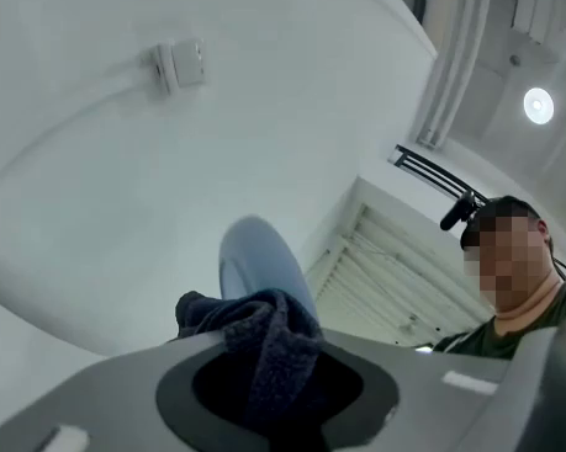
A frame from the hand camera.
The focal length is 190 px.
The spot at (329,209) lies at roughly 133.2 centimetres from the camera.
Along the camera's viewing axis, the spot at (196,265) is 57.1 centimetres out.
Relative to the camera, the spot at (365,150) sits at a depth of 123.4 centimetres.
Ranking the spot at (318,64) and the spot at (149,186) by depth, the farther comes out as the spot at (318,64).
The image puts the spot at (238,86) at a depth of 35.4 centimetres.
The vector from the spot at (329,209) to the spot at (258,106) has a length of 100.8 centimetres.
